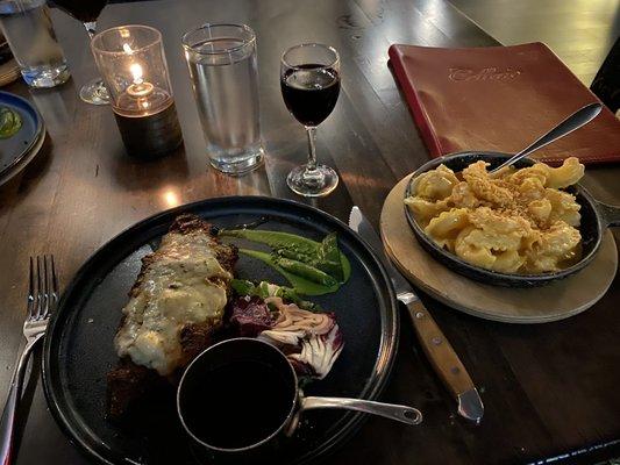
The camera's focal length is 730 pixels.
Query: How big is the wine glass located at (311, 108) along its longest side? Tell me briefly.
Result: Roughly 14.3cm.
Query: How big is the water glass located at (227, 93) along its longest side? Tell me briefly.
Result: Roughly 15.1cm.
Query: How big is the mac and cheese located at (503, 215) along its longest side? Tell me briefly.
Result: Roughly 14.8cm.
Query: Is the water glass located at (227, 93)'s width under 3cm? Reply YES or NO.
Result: NO
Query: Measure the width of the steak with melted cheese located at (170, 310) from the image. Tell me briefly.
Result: Close to 6.9cm.
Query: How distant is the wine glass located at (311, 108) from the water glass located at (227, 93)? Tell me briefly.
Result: About 9.4cm.
